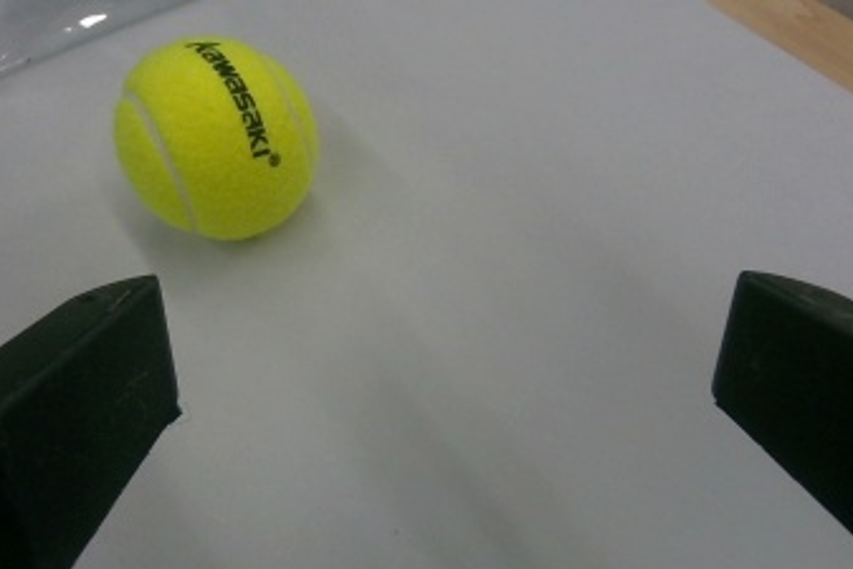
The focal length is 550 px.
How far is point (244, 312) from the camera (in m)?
0.198
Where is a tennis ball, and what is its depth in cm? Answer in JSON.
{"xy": [216, 137], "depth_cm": 16.2}
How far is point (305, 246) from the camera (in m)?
0.213
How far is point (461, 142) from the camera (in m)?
0.243
